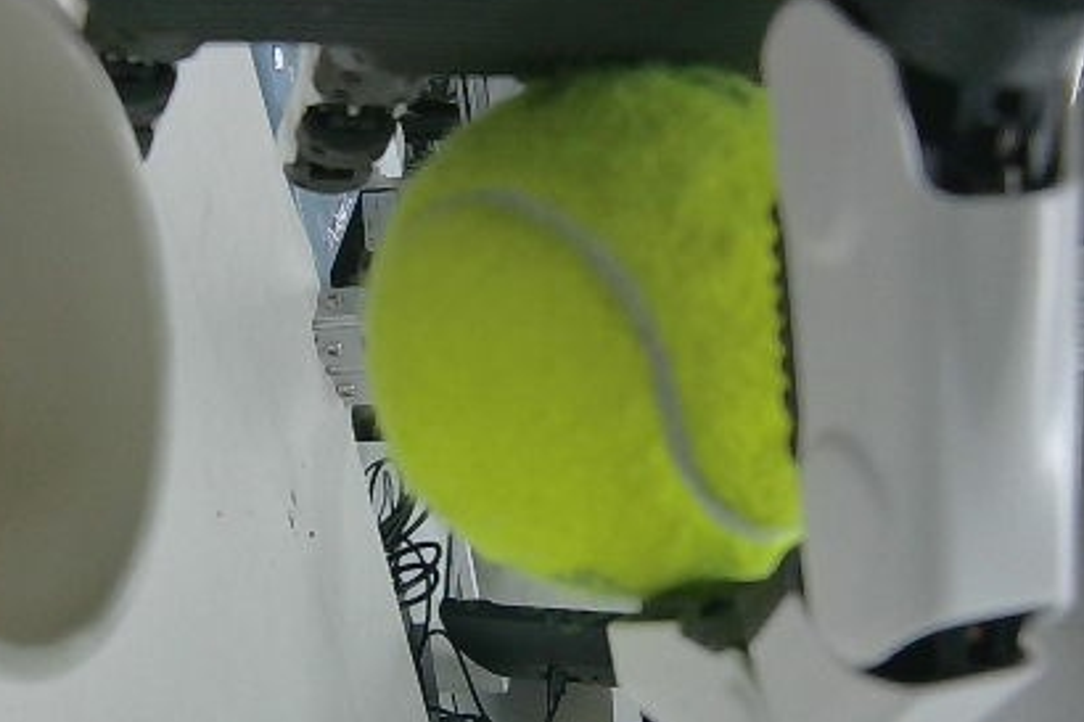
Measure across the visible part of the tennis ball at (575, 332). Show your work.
True size ≈ 4.9 cm
Edge pixels: (556, 77), (596, 594)
Size in the image = √((596 - 556)² + (594 - 77)²) = 519 px
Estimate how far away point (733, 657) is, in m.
0.107
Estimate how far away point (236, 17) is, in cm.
9.8
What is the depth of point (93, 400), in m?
0.200
